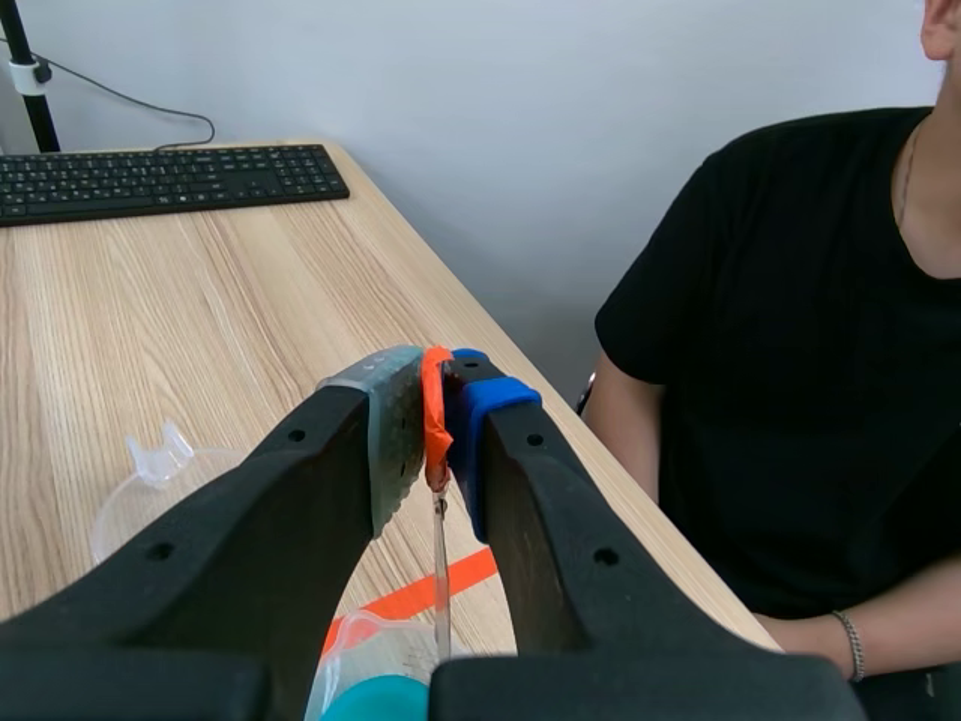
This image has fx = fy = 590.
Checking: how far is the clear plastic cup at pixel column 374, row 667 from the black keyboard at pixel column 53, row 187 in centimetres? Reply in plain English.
The segment joining the clear plastic cup at pixel column 374, row 667 and the black keyboard at pixel column 53, row 187 has a length of 59.3cm.

